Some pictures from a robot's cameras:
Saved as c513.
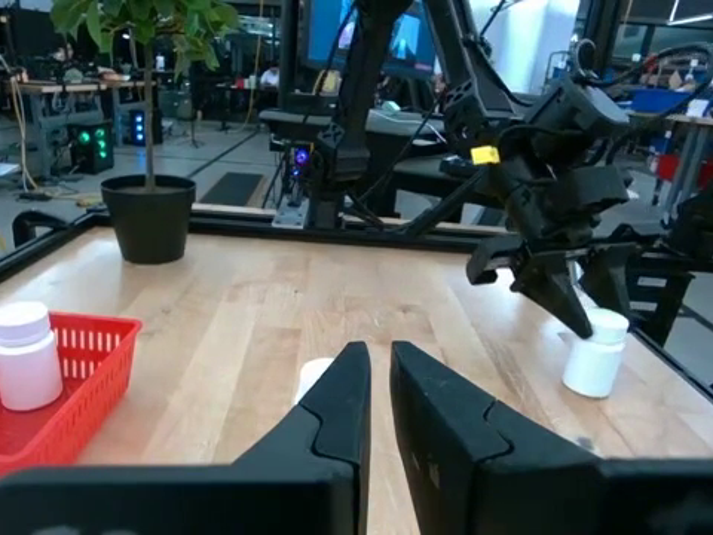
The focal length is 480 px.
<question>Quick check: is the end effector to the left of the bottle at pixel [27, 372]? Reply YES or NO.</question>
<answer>NO</answer>
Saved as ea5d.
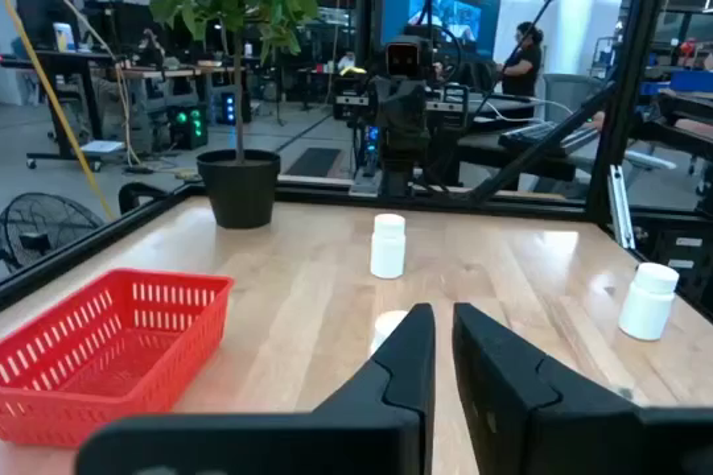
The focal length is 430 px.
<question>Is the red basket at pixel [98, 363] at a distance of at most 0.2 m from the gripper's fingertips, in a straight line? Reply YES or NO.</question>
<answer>NO</answer>
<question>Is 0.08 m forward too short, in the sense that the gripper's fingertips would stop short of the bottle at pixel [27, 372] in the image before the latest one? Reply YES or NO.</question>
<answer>YES</answer>
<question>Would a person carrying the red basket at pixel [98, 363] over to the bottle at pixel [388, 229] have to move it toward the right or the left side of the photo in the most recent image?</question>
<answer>right</answer>
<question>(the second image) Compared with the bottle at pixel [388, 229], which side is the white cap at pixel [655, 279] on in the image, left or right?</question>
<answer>right</answer>
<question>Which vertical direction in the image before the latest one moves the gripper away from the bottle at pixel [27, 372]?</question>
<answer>up</answer>
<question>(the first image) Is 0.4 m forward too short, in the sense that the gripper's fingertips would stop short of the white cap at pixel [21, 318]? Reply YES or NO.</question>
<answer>NO</answer>
